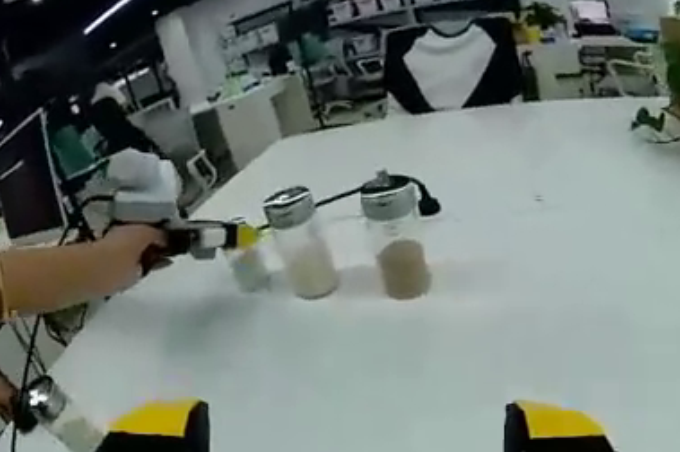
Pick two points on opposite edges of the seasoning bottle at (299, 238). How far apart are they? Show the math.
Actual size ≈ 13.0 cm
Opposite edges: (283, 190), (319, 297)
Apparent size = √((319 − 283)² + (297 − 190)²) = 113 px
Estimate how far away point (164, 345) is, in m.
0.427
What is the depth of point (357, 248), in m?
0.514
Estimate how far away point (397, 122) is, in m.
1.018
